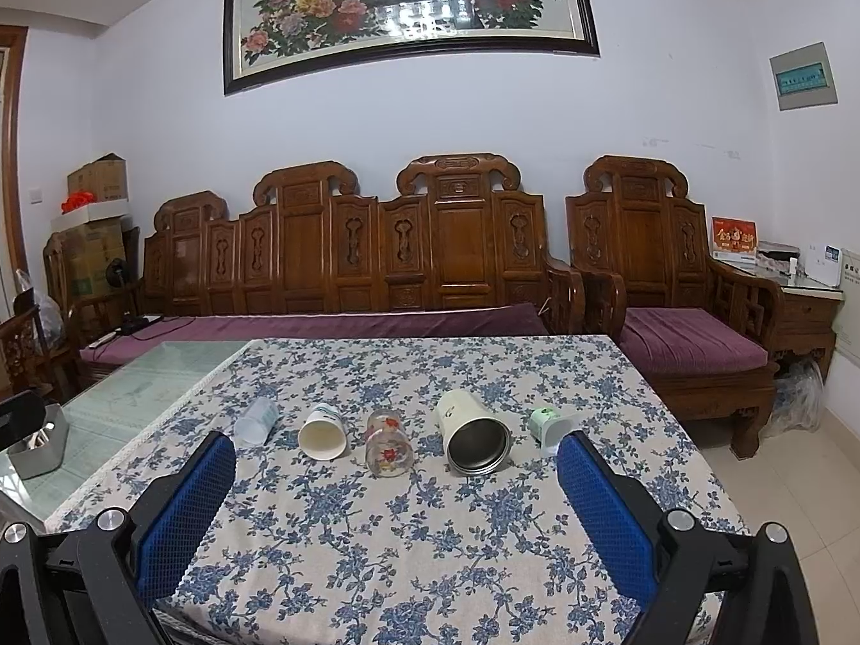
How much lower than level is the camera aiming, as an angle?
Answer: 19°
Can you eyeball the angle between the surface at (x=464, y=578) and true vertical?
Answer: 90°
